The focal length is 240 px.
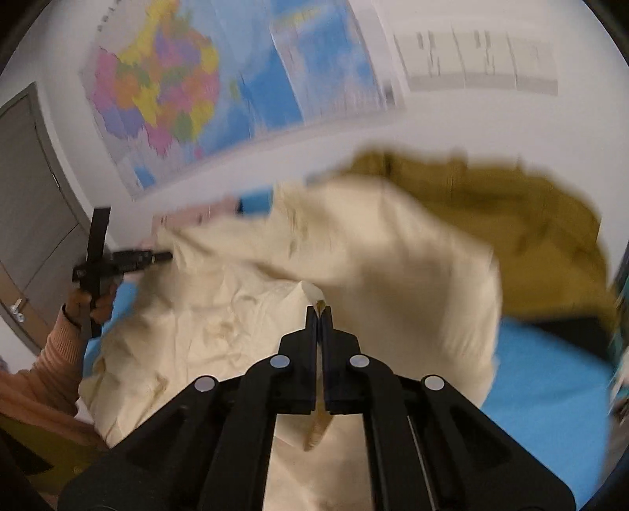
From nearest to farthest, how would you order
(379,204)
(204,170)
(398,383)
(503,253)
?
(398,383) → (503,253) → (379,204) → (204,170)

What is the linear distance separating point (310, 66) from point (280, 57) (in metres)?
0.06

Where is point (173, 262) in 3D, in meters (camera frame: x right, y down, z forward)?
(-0.243, 0.010, 0.371)

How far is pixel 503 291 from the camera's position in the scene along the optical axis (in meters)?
0.14

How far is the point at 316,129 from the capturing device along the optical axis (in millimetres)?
373

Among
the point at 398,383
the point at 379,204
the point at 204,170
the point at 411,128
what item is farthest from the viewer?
the point at 204,170

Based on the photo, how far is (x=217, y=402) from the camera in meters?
0.06

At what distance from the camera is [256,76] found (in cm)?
33.4

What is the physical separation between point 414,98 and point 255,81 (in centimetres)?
27.2

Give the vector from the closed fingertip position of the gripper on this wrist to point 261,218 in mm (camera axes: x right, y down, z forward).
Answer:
(-93, -103, 286)

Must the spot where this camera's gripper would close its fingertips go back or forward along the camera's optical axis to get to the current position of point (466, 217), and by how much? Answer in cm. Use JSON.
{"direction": "forward", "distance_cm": 6.8}

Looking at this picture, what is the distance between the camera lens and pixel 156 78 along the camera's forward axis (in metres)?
0.36

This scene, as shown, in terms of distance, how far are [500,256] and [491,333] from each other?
0.07 meters

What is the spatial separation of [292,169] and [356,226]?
258 mm

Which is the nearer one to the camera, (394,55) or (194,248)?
(394,55)

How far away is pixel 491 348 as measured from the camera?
0.446 feet

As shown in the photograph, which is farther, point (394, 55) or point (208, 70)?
point (208, 70)

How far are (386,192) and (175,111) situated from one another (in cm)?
52.2

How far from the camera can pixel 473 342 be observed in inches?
5.62

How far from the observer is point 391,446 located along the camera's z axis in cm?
3.9

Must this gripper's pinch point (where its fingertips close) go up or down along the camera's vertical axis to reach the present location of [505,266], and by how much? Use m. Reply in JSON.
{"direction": "up", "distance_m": 0.028}

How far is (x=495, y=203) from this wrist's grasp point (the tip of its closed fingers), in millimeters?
207

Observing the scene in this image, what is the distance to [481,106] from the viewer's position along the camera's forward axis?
239 mm

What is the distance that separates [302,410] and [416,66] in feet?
1.31

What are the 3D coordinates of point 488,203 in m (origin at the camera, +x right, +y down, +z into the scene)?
(0.174, -0.053, 0.191)

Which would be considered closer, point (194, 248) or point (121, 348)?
point (121, 348)

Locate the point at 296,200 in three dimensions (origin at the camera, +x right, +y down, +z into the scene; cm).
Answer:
(-2.2, -7.1, 30.3)
